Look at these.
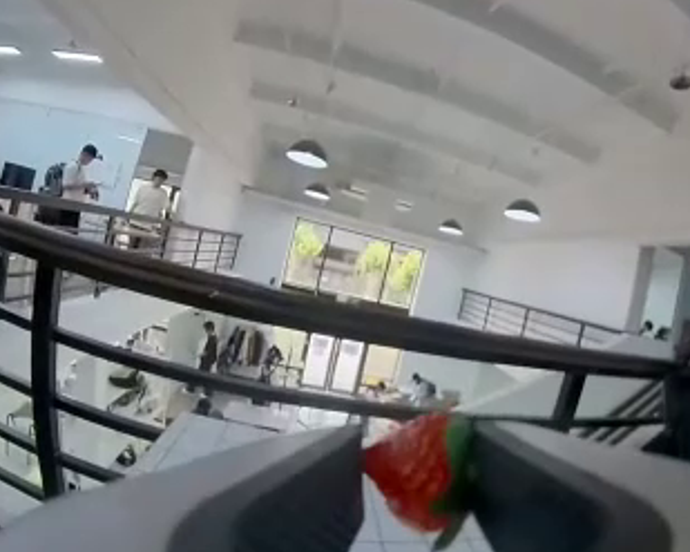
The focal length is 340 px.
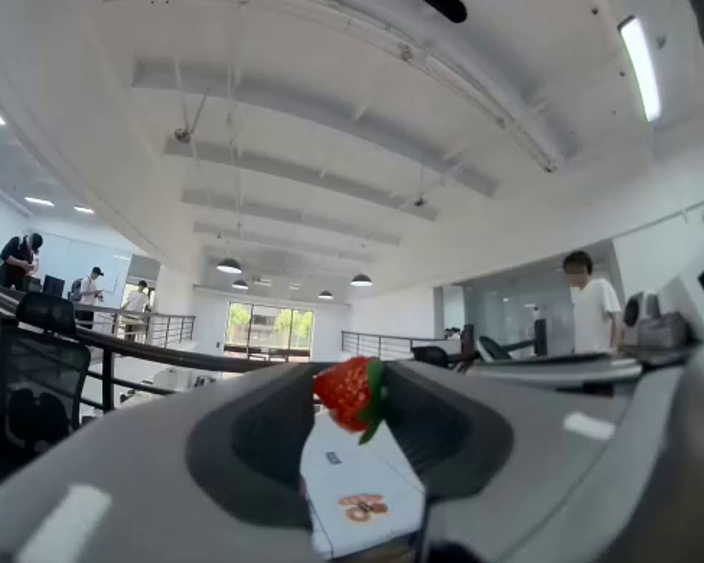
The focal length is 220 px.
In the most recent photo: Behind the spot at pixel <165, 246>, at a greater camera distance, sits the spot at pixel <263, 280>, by 3.2 metres.
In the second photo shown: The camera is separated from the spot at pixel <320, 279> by 7.6 metres.
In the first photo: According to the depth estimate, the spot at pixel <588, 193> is 4.3 metres from the camera.
